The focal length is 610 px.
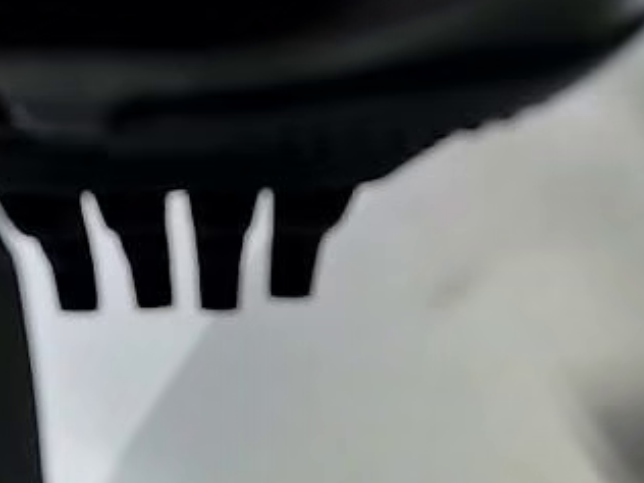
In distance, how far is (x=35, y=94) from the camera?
0.06m

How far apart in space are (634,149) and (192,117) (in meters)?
0.15

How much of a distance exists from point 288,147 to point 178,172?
13mm

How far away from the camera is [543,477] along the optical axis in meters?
0.16

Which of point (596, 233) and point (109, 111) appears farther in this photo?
point (596, 233)

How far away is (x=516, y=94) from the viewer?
7.0 cm

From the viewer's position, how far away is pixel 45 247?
11.5 cm

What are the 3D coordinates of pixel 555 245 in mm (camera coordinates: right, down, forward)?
(65, 2, 193)

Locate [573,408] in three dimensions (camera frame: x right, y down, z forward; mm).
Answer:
(63, 43, 166)

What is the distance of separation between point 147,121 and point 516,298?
158mm

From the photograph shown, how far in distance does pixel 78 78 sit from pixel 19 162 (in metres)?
0.01

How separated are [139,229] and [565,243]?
124mm

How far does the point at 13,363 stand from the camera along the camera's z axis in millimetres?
75

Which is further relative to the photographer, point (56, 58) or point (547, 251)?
point (547, 251)

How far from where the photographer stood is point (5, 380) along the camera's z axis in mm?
73

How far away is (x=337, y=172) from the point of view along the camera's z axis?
0.08 m

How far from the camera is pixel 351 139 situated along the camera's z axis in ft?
0.23

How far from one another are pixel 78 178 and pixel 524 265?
159 millimetres

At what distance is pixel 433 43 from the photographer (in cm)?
5.9

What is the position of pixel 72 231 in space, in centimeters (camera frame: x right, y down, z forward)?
(-4.8, -0.2, 11.3)
